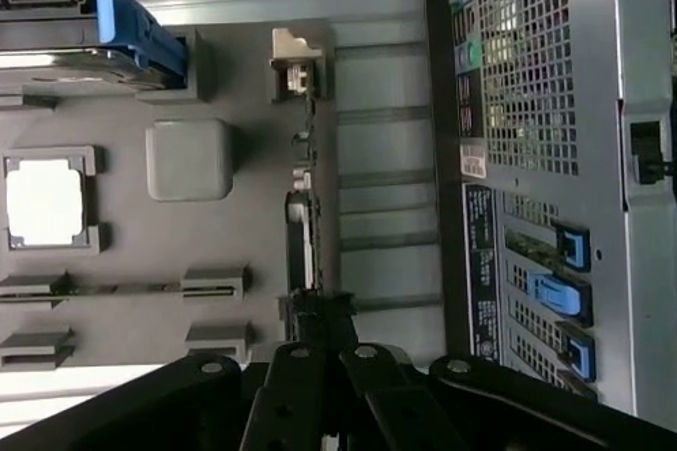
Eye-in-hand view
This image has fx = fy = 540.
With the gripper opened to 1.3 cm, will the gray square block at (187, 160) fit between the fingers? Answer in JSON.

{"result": false}

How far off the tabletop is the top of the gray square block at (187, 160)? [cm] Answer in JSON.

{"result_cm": 14.6}

